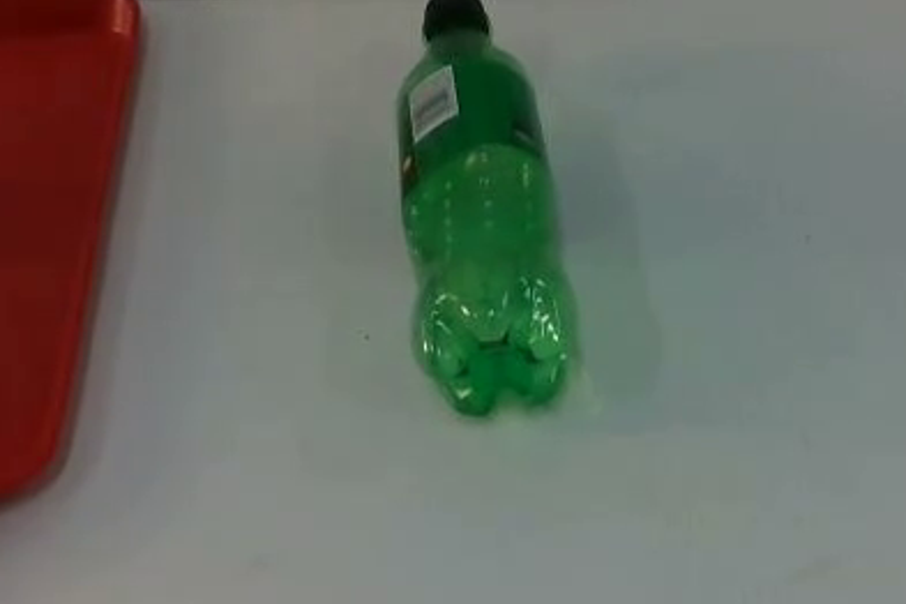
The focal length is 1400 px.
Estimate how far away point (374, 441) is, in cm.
53.6
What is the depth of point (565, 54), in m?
0.696
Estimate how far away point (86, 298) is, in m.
0.598
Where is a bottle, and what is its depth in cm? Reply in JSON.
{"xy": [496, 312], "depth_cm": 50.8}
